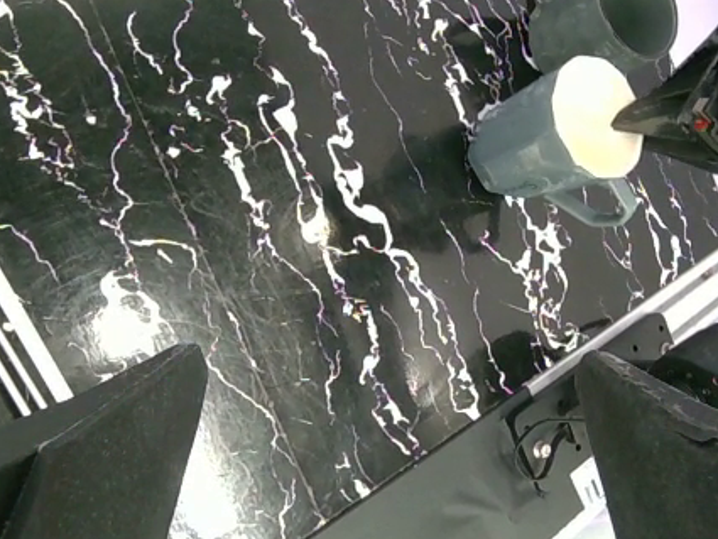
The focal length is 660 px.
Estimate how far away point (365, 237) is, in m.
0.47
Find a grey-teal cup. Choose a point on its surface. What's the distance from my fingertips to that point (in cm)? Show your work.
Where the fingertips would meet: at (390, 365), depth ≈ 14.9 cm
Grey-teal cup: at (549, 142), depth ≈ 42.9 cm
Forward = object depth - fingertip depth = 42.9 - 14.9 = 28.0 cm
Right of the fingertips ≈ 10.0 cm
Down from the fingertips ≈ -10.9 cm
Straight-line distance = √(forward² + right² + down²) = √(28.0² + 10.0² + (-10.9)²) = 31.7 cm
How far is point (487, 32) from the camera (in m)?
0.54
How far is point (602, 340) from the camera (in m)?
0.57
